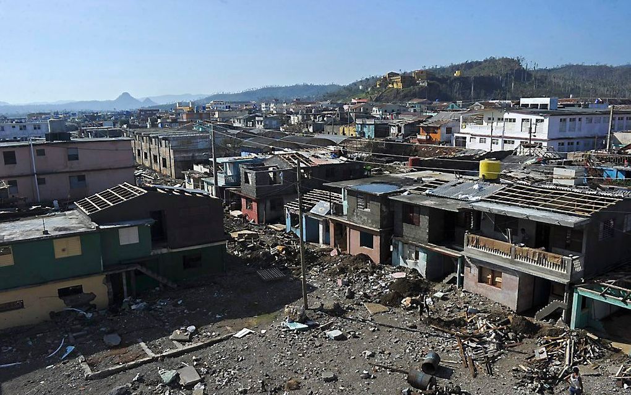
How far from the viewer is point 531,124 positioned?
52.3m

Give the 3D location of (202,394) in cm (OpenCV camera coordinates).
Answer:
(-366, 639, 1546)

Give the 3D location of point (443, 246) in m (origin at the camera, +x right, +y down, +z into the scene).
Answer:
(6.49, 2.45, 24.11)

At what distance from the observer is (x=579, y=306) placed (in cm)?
1817

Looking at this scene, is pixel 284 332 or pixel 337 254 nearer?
pixel 284 332

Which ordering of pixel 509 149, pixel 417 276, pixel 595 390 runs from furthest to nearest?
1. pixel 509 149
2. pixel 417 276
3. pixel 595 390

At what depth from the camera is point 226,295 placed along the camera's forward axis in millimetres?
23859

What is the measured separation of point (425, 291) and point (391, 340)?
5.00m

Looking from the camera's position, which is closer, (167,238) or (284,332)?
(284,332)

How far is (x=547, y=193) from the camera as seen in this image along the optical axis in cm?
2216

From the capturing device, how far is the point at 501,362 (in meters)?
16.8

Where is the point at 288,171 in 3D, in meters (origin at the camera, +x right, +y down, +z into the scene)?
(-2.20, -2.10, 38.97)

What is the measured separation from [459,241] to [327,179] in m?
17.1

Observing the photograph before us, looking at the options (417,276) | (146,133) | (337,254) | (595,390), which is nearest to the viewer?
(595,390)

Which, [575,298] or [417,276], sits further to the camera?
[417,276]

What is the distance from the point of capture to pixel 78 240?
71.4ft

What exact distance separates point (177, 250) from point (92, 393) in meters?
10.3

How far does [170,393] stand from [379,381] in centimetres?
686

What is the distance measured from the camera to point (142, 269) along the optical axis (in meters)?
23.5

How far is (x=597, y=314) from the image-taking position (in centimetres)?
1878

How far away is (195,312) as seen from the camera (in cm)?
2177

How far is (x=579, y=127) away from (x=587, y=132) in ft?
4.94

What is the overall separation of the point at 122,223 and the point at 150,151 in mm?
50560
